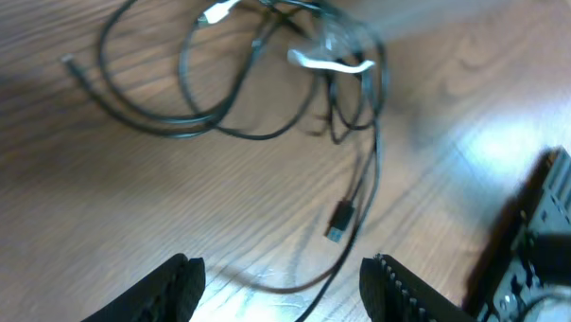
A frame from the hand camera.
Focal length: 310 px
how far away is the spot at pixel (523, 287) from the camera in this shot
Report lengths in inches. The depth is 14.0 inches.
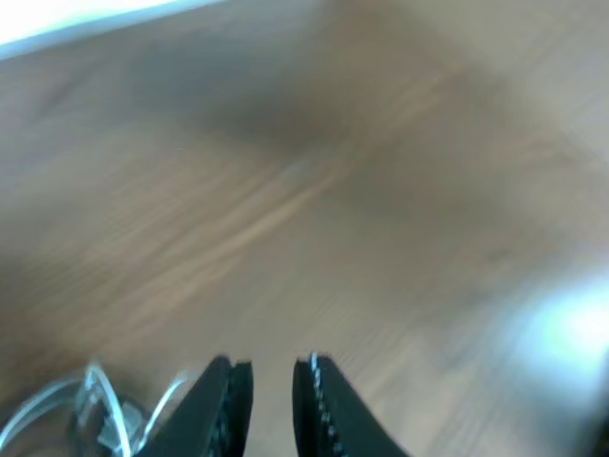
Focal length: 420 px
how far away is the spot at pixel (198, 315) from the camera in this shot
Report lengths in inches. The depth is 14.1 inches.
